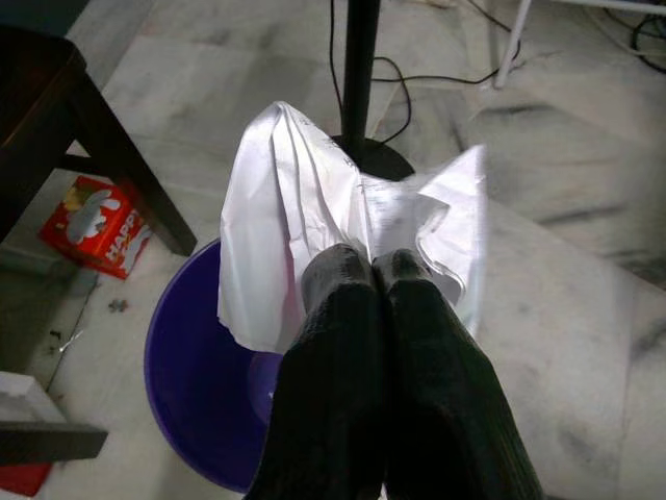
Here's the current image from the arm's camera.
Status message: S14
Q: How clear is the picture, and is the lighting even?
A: The picture is somewhat soft and grainy, with dim, uneven lighting and some blur on the white material.
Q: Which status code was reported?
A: The reported status code was S14.
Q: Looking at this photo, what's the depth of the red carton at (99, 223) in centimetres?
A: 68.3 cm
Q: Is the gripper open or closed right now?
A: Closed on white material
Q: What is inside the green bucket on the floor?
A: The round container on the floor is purple, not green, and the part of its inside that shows looks empty.
